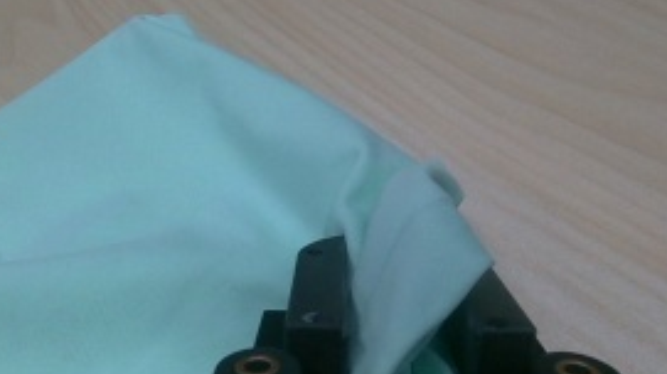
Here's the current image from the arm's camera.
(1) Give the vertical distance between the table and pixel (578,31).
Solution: Around 0.0 inches.
